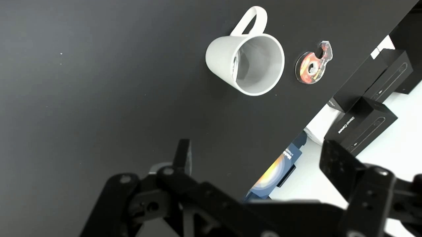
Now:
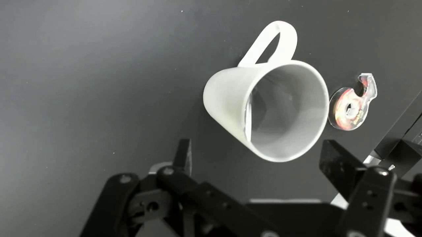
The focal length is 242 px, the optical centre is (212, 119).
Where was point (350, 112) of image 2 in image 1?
[312, 70]
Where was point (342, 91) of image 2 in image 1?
[306, 54]
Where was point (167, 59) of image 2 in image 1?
[181, 29]
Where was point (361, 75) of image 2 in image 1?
[322, 42]
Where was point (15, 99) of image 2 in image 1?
[83, 56]
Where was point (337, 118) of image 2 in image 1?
[301, 74]
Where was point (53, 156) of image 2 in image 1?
[106, 95]
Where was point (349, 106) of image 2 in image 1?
[311, 65]
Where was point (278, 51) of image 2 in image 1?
[255, 26]
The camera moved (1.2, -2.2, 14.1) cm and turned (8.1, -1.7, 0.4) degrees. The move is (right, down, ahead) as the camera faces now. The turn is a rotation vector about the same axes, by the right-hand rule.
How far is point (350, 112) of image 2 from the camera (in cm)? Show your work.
Same point in image 1: (312, 70)
Lens distortion: small
Corrected for the turn = (312, 70) rotated by (-8.1, 1.7, -0.4) degrees = (318, 104)
Parallax in x = 318 - 350 = -32 px
Pixels from centre = 318 - 212 = 106 px
Depth = (focal length · move right - pixels from centre · move ahead) / parallax = (242 · 1.2 - 106 · 14.1) / (-32) = (290.4 - 1494.6) / (-32) = -1204.2 / (-32) = 37.6 cm
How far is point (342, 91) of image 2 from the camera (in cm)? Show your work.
Same point in image 1: (306, 54)
Lens distortion: small
Corrected for the turn = (306, 54) rotated by (-8.1, 1.7, -0.4) degrees = (311, 88)
Parallax in x = 311 - 342 = -31 px
Pixels from centre = 311 - 212 = 99 px
Depth = (focal length · move right - pixels from centre · move ahead) / parallax = (242 · 1.2 - 99 · 14.1) / (-31) = (290.4 - 1395.9) / (-31) = -1105.5 / (-31) = 35.7 cm
